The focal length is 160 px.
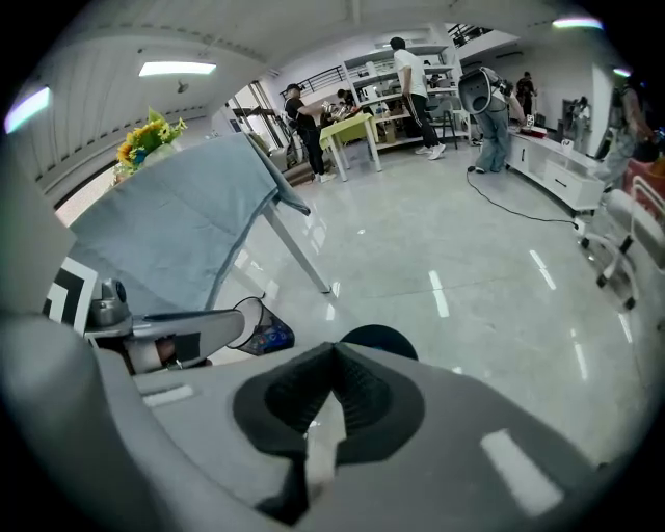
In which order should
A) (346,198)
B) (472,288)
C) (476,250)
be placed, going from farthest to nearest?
(346,198) → (476,250) → (472,288)

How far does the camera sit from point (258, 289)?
99.7 centimetres

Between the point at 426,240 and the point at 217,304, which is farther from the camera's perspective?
the point at 217,304

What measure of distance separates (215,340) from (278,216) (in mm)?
492

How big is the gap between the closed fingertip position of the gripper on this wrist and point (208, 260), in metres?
0.280

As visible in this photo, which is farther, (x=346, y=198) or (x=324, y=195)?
(x=324, y=195)

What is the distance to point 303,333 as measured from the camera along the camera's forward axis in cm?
72.9

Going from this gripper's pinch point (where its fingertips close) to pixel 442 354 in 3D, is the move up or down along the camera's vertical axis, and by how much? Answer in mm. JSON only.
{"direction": "down", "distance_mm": 271}

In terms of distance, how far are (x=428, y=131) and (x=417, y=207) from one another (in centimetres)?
167.7

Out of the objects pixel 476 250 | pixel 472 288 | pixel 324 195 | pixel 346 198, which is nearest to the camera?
pixel 472 288

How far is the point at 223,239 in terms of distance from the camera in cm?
28.8

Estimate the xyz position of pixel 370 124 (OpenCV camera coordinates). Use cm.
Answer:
(43.4, -168.9, 147.2)

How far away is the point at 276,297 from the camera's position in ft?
3.181

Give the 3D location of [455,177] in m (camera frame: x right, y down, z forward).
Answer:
(1.201, -0.871, 1.195)

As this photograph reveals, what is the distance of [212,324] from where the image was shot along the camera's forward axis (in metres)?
0.104

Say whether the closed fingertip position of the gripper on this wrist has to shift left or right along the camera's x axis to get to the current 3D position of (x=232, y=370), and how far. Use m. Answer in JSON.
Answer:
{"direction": "left", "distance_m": 0.042}

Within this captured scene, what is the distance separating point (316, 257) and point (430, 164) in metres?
1.851

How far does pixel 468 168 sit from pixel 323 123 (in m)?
3.802

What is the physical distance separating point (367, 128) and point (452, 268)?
1.872 metres

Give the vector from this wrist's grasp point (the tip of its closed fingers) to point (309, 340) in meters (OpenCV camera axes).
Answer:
(-0.112, 0.304, 0.589)

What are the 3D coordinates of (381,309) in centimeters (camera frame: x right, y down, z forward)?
(21.3, 19.7, 67.0)

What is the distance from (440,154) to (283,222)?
250.2 centimetres

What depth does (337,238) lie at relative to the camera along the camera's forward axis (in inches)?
45.87

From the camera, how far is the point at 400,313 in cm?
62.5

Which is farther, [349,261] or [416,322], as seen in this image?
[349,261]

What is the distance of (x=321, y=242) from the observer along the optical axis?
1.208 meters

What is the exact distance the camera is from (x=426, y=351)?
0.485 metres
